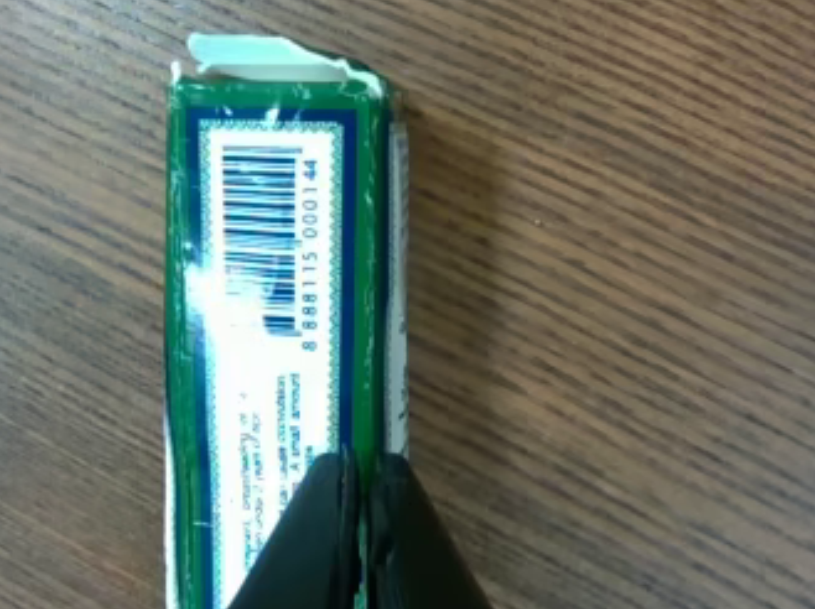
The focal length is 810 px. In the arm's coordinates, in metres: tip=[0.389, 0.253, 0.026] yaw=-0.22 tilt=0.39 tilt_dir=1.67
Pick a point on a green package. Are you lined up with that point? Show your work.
Green package: pixel (288, 137)
Where the gripper would land: (390, 396)
Error right in the image ≈ -0.009 m
Error up in the image ≈ 0.042 m
Image right, in the arm's axes = (cos(yaw), sin(yaw)) = (cos(-0.22), sin(-0.22)) = (0.976, -0.218)
Image up, in the arm's axes = (-sin(yaw), cos(yaw)) = (0.218, 0.976)
Move = error right · image right + error up · image up = -0.009 · (0.976, -0.218) + 0.042 · (0.218, 0.976) = (0.000, 0.043) m
New position = tip + move = (0.389, 0.253) + (0.000, 0.043) = (0.389, 0.296) m
Distance to move = √(0.000² + 0.043²) = 0.043 m
Lined up (within 0.02 m)? 0.043 ≥ 0.02, so no
